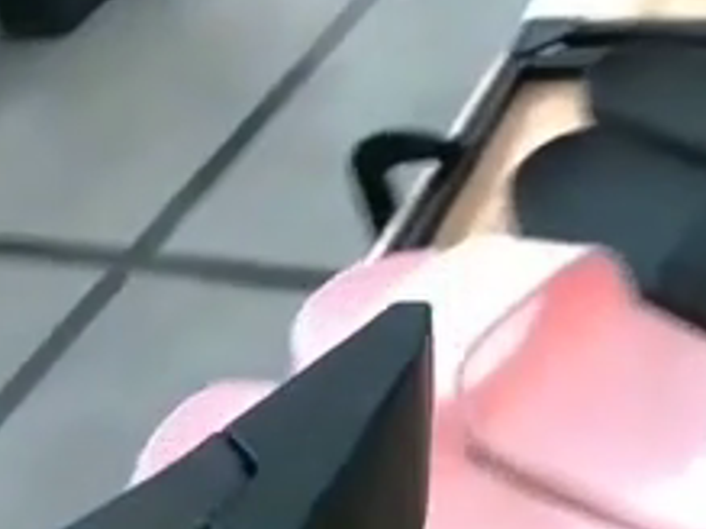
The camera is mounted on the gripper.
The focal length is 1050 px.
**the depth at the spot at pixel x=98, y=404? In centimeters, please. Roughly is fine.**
218

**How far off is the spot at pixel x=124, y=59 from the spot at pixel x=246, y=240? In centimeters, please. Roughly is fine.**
128

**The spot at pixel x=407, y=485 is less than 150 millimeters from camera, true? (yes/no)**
Yes

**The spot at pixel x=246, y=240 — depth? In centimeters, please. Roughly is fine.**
248

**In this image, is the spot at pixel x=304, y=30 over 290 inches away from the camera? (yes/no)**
No

